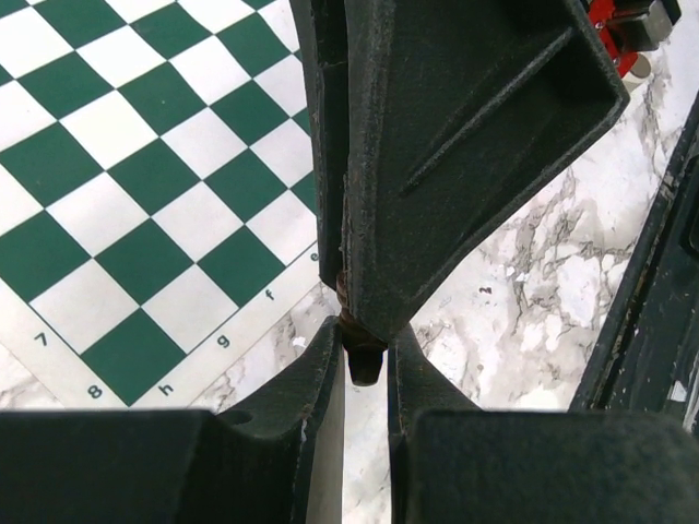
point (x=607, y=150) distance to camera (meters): 0.39
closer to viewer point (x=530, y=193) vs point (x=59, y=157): point (x=530, y=193)
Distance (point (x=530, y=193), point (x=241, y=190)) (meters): 0.22
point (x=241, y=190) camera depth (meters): 0.30
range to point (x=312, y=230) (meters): 0.30
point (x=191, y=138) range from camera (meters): 0.30
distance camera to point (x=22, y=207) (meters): 0.27
